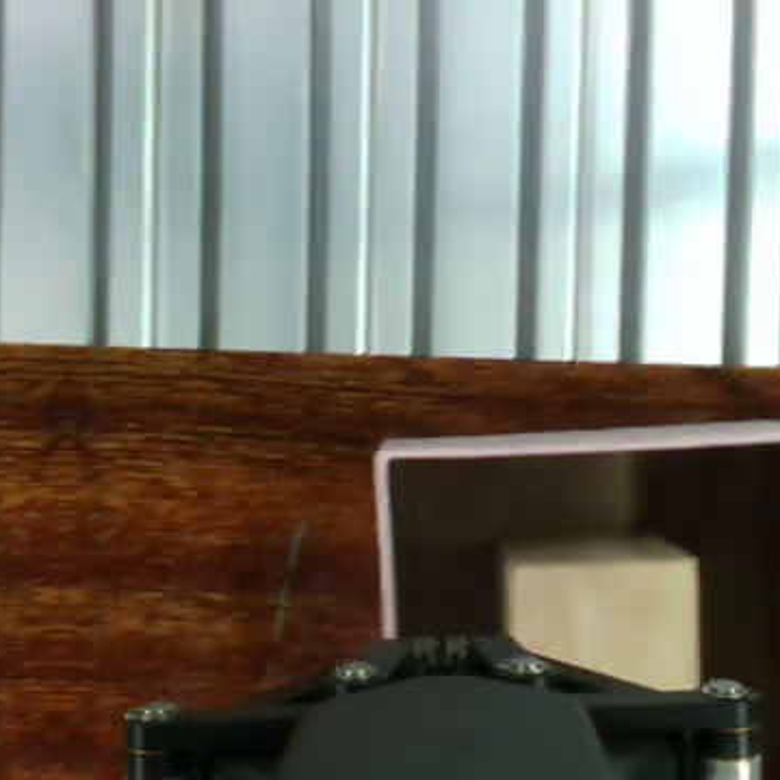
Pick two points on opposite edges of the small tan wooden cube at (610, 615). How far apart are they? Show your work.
Actual size ~ 6.2 cm
Endpoints: (505, 615), (698, 615)
Size in the image = 698 - 505 = 193 px
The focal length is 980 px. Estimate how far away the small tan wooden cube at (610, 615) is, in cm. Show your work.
Depth = focal length * actual size / size in the image = 980 * 6.2 / 193 = 31.5 cm
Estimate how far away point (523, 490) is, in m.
0.372
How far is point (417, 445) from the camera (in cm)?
33.0
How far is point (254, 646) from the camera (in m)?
0.371
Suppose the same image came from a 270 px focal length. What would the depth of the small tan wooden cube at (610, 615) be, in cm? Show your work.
Depth = focal length * actual size / size in the image = 270 * 6.2 / 193 = 8.7 cm
